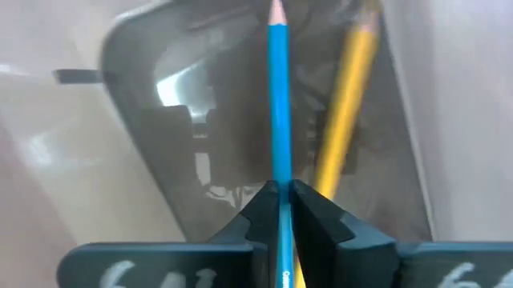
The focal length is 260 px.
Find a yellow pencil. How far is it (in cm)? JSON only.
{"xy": [364, 34], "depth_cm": 11.6}
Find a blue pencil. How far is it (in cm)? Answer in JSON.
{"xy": [278, 29], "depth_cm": 9.7}
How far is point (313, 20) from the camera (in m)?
0.113
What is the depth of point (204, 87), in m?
0.117
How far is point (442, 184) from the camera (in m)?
0.139
